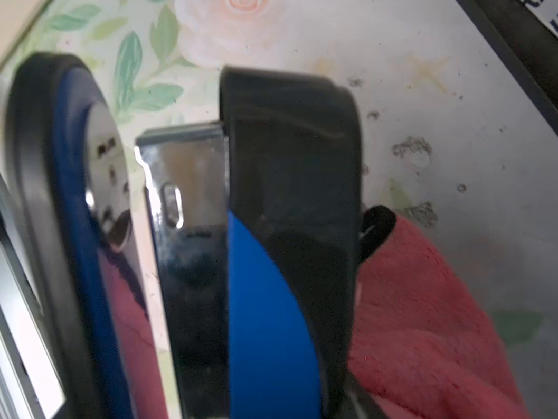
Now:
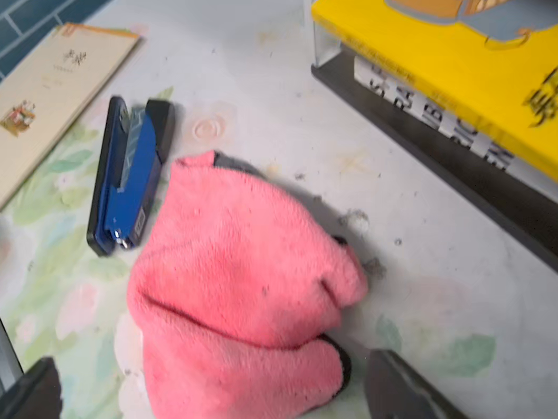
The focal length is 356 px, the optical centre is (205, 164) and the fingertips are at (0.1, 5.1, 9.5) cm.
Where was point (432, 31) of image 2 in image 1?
out of view
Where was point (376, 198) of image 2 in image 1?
[448, 127]
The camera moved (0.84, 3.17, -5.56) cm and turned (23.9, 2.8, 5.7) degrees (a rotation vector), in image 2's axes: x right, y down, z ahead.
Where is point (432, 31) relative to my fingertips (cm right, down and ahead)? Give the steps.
In image 1: out of view, so can't triangulate
Depth ~ 22.1 cm
Right of the camera ~ 14.1 cm
Down from the camera ~ -7.7 cm
From the fingertips = (right, down, depth) - fingertips = (14.1, -7.7, 22.1) - (0.1, 5.1, 9.5) = (14.0, -12.8, 12.6) cm
Between the fingers? no
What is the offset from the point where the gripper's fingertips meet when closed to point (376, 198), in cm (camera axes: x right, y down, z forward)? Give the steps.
In image 1: (448, 127)
Lens distortion: small
Corrected for the turn = (448, 127) rotated by (-23.9, -2.8, -5.7) degrees = (433, 254)
Disparity in x = 433 - 376 = 57 px
Pixels from centre = 433 - 205 = 228 px
Depth = (focal length * move right - pixels from centre * move ahead) / disparity = (356 * 0.84 - 228 * (-5.56)) / 57 = (299.04 - (-1267.68)) / 57 = 1566.72 / 57 = 27.5 cm
Right of the camera ~ 13.1 cm
Down from the camera ~ 2.5 cm
From the fingertips = (right, down, depth) - fingertips = (13.1, 2.5, 27.5) - (0.1, 5.1, 9.5) = (13.0, -2.6, 18.0) cm
Between the fingers? no
